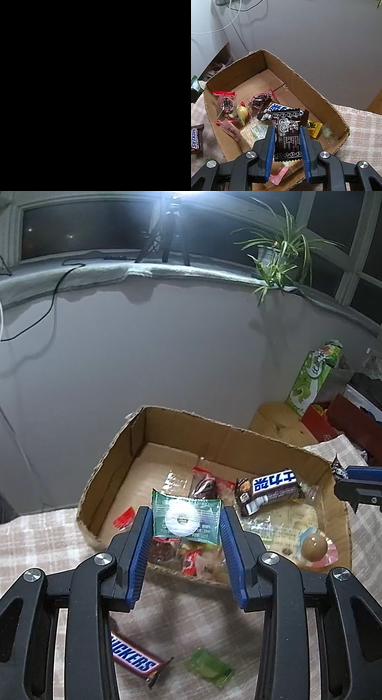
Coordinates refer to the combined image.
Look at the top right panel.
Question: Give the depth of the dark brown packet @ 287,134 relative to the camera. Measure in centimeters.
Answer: 11.4 centimeters

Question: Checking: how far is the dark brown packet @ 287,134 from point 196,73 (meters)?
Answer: 0.643 meters

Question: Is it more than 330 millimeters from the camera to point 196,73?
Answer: yes

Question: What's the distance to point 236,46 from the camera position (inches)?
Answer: 28.5 inches

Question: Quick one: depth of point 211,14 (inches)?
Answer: 19.9 inches

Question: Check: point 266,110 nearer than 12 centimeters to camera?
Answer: no

